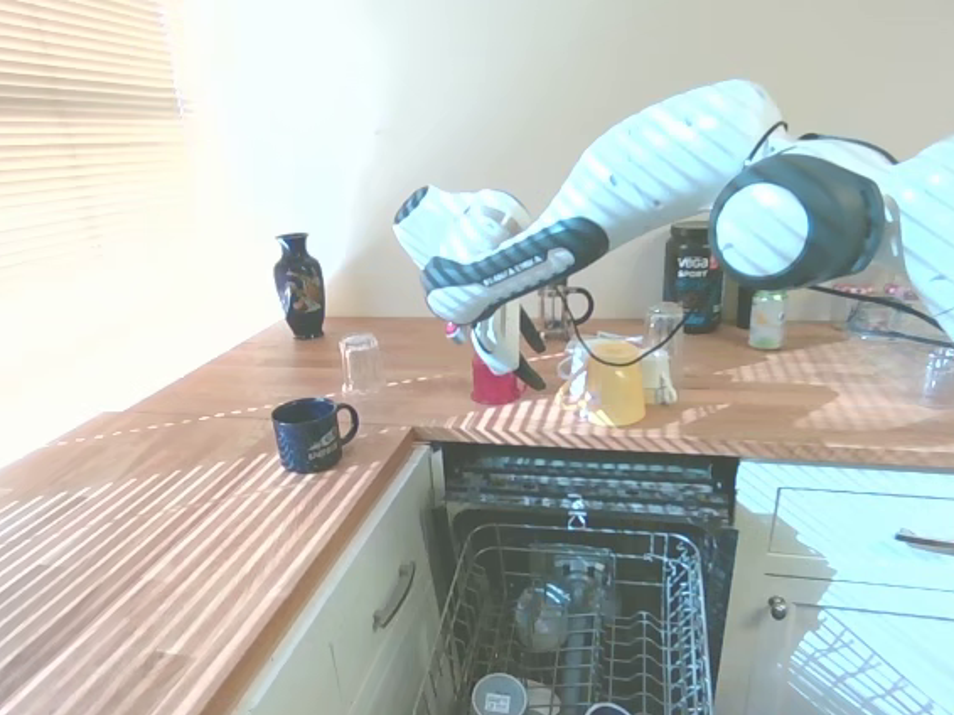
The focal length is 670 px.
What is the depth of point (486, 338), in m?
0.927
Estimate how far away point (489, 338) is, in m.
0.926
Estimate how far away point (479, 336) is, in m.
0.921
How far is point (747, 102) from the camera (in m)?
0.554
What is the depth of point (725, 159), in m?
0.556
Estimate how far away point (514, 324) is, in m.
1.003
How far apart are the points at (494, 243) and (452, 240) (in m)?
0.052
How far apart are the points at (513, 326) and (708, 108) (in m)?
0.475
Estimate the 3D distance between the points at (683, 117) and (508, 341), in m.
0.437
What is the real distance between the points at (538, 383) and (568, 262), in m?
0.375
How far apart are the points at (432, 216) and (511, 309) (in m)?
0.217
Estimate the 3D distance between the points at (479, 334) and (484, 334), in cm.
0.9
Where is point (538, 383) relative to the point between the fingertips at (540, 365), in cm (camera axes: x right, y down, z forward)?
-0.7, 3.1, -3.7
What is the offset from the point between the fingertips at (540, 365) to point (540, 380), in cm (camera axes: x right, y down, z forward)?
-0.6, 2.6, -4.4
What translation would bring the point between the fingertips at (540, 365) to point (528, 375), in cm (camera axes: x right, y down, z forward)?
-2.5, 1.9, -5.6
